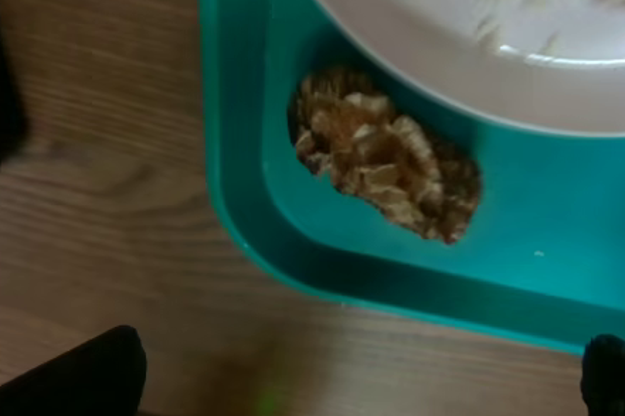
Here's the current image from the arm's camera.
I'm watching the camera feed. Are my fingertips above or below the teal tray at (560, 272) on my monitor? below
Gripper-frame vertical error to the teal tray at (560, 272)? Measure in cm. 3.5 centimetres down
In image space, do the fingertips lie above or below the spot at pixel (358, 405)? above
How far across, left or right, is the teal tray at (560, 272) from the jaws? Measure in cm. 7.6 centimetres to the right
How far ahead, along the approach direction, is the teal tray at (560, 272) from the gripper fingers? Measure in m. 0.075 metres
